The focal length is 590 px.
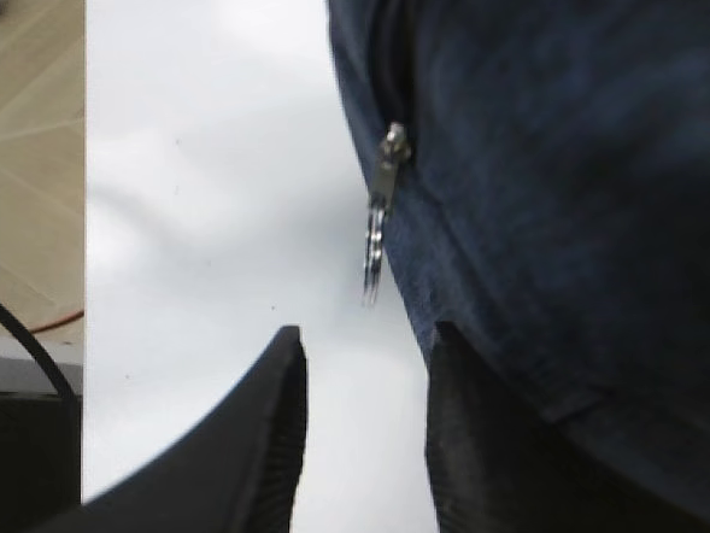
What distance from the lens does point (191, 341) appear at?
0.208 m

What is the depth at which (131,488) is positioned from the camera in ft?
0.224

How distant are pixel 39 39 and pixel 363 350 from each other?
4.922 feet

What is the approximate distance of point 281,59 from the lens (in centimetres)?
26.8

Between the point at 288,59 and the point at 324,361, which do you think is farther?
the point at 288,59

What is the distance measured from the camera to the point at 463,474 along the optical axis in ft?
0.276

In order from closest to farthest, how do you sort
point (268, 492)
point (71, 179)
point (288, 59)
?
point (268, 492)
point (288, 59)
point (71, 179)

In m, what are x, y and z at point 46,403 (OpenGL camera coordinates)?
(-0.260, -0.115, -0.514)

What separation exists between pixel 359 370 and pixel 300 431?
84 mm

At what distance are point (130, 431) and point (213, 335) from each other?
0.039 metres

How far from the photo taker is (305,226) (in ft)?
0.735

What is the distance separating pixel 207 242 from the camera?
0.226 meters

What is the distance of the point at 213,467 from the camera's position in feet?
0.238

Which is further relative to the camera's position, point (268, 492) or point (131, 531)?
point (268, 492)

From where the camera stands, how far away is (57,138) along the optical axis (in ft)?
4.020

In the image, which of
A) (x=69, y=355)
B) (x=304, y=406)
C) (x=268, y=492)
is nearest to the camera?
(x=268, y=492)

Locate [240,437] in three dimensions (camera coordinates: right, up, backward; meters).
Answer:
(-0.015, -0.022, -0.079)

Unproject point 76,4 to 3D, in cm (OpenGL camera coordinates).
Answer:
(-67.0, 63.2, -142.5)

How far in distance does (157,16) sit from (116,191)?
10.6 cm

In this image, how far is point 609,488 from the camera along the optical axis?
6.7 centimetres

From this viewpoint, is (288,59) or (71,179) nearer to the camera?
(288,59)

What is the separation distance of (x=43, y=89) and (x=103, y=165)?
4.079ft
